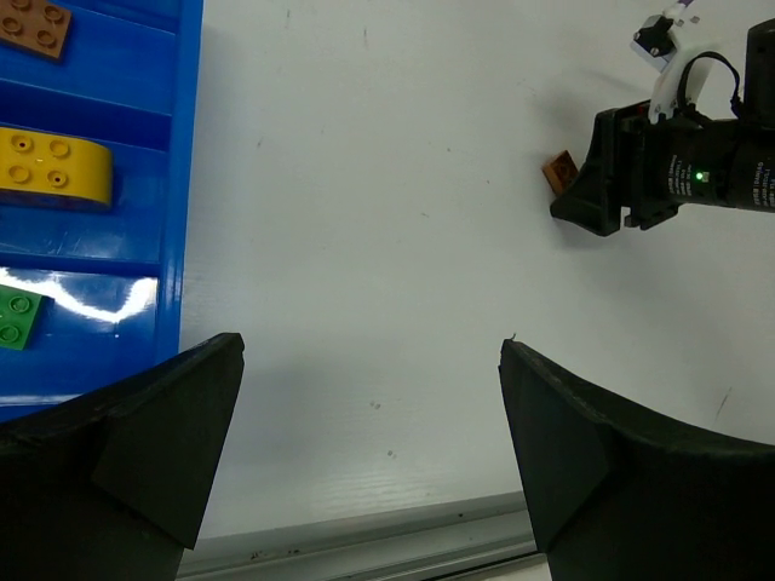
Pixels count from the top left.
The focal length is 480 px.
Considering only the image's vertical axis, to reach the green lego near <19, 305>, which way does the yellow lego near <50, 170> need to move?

down

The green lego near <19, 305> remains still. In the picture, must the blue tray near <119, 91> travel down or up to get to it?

down

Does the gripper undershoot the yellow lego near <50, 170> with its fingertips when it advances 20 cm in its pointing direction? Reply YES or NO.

NO

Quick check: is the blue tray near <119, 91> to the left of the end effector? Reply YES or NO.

YES

